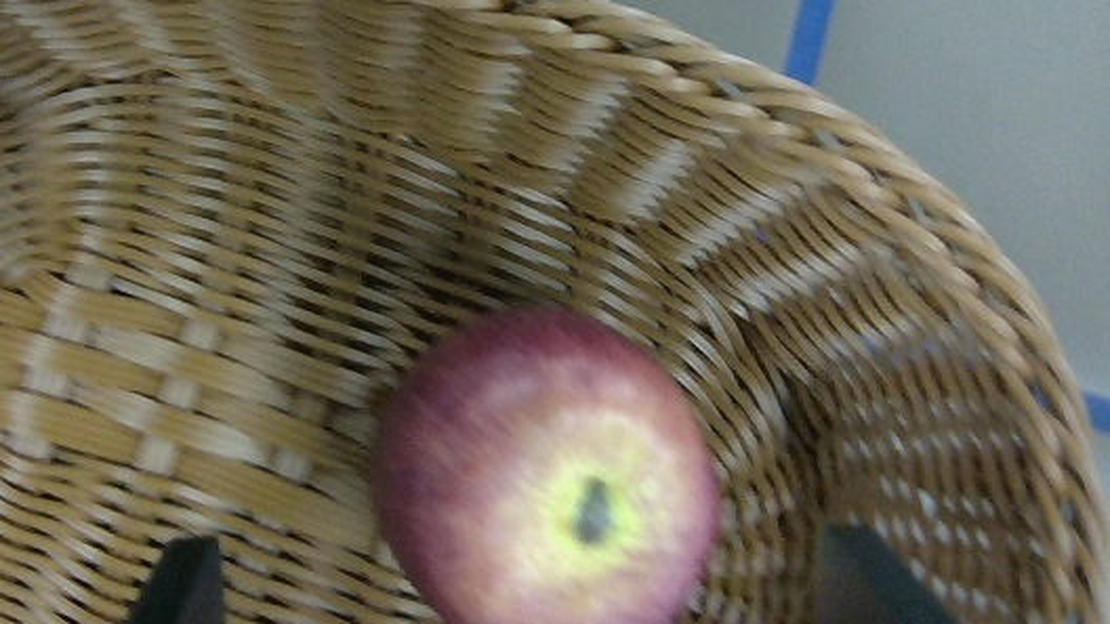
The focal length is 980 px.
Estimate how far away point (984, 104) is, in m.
0.286
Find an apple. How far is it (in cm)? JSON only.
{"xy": [547, 496], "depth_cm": 20.6}
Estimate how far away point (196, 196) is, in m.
0.256
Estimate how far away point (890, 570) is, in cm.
12.8
